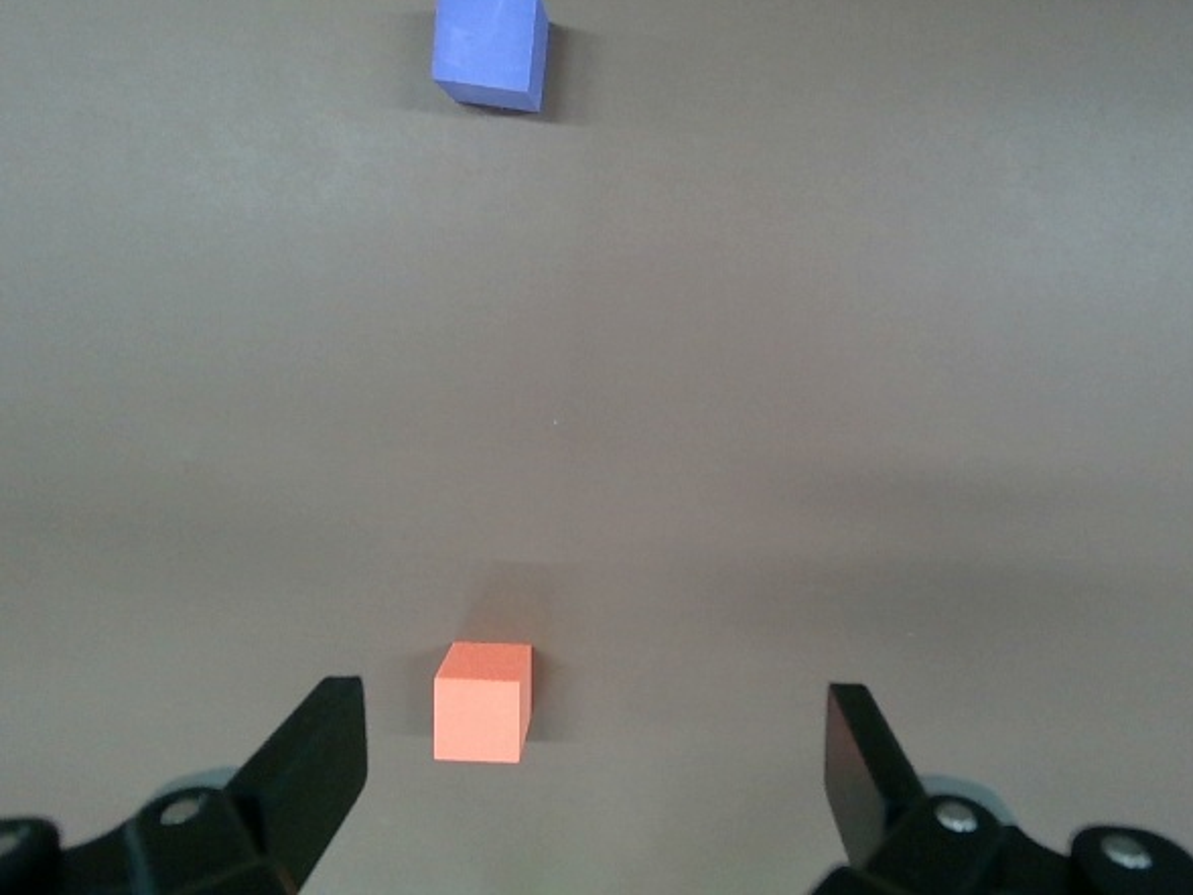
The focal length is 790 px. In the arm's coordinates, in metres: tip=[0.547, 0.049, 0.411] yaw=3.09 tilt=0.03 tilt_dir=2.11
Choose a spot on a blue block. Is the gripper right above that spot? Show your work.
Blue block: pixel (494, 27)
Spot straight below the gripper: (623, 412)
Gap right in the image ~ -0.074 m
Gap up in the image ~ 0.247 m
Image right, in the arm's axes = (cos(yaw), sin(yaw)) = (cos(3.09), sin(3.09)) = (-0.999, 0.052)
Image up, in the arm's axes = (-sin(yaw), cos(yaw)) = (-0.052, -0.999)
Move = gap right * image right + gap up * image up = -0.074 * (-0.999, 0.052) + 0.247 * (-0.052, -0.999) = (0.061, -0.251) m
Goal = tip + move = (0.547, 0.049) + (0.061, -0.251) = (0.608, -0.202) m
Length of the move = sqrt(0.061**2 + (-0.251)**2) = 0.258 m
Lined up (within 0.02 m)? 0.258 >= 0.02, so no
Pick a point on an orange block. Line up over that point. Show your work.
Orange block: pixel (483, 680)
Spot straight below the gripper: (623, 412)
Gap right in the image ~ -0.101 m
Gap up in the image ~ -0.182 m
Image right, in the arm's axes = (cos(yaw), sin(yaw)) = (cos(3.09), sin(3.09)) = (-0.999, 0.052)
Image up, in the arm's axes = (-sin(yaw), cos(yaw)) = (-0.052, -0.999)
Move = gap right * image right + gap up * image up = -0.101 * (-0.999, 0.052) + (-0.182) * (-0.052, -0.999) = (0.110, 0.177) m
Goal = tip + move = (0.547, 0.049) + (0.110, 0.177) = (0.657, 0.226) m
Length of the move = sqrt(0.110**2 + 0.177**2) = 0.208 m
Lined up before moving (within 0.02 m)? 0.208 >= 0.02, so no
